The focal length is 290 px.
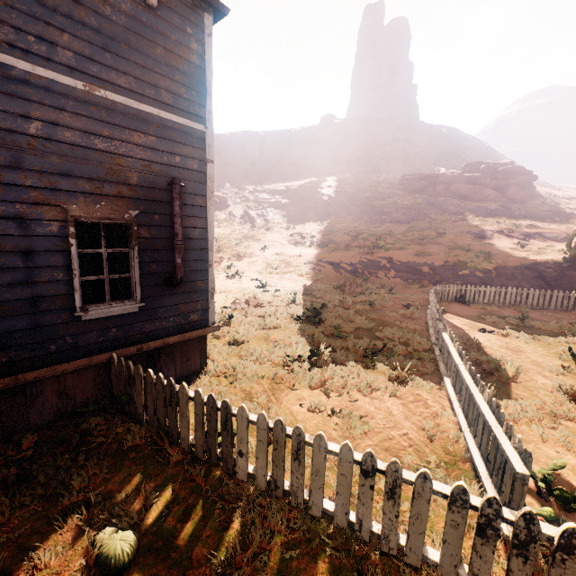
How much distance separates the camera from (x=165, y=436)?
162 inches

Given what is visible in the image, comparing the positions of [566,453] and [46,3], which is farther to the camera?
[566,453]

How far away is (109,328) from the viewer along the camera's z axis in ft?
15.8

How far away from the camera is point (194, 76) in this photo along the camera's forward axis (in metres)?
5.29

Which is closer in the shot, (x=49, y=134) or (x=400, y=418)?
(x=49, y=134)

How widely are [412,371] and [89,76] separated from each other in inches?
317

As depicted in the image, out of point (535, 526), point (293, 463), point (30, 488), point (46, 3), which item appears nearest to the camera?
point (535, 526)

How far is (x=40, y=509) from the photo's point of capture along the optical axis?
3.23 meters

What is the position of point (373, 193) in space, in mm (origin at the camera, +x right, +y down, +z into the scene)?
(12809, -14300, 43375)

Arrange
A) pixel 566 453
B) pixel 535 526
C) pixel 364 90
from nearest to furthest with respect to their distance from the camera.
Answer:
pixel 535 526 → pixel 566 453 → pixel 364 90

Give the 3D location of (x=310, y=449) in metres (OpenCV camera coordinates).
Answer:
(0.34, 2.39, 4.27)

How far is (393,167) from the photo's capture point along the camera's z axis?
5647 centimetres

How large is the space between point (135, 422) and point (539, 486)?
223 inches

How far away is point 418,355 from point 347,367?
2.38 meters

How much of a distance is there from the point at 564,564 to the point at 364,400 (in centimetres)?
340

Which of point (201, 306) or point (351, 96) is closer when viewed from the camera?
point (201, 306)

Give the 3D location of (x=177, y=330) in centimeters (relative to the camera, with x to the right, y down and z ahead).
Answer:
(-221, 86, 577)

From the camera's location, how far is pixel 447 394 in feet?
19.3

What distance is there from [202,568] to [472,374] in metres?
4.49

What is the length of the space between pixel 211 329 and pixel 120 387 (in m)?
2.02

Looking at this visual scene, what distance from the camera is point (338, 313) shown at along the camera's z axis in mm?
11375

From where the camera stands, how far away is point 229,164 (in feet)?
194

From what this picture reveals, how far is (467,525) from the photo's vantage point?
10.3ft
